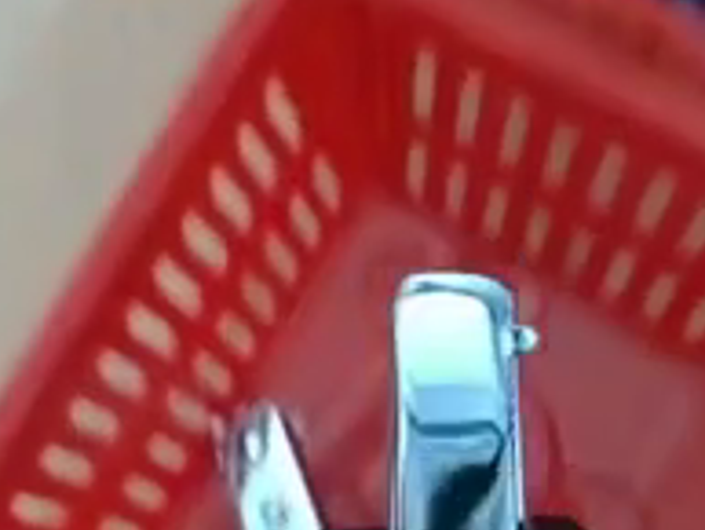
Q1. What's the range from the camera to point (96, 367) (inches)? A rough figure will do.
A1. 6 inches

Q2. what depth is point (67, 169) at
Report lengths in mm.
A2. 213 millimeters

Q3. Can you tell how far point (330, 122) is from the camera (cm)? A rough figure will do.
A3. 18 centimeters

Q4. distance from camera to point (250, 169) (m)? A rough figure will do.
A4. 0.17 meters

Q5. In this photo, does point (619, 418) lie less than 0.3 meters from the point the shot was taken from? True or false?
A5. true

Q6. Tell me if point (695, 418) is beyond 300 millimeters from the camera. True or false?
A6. false

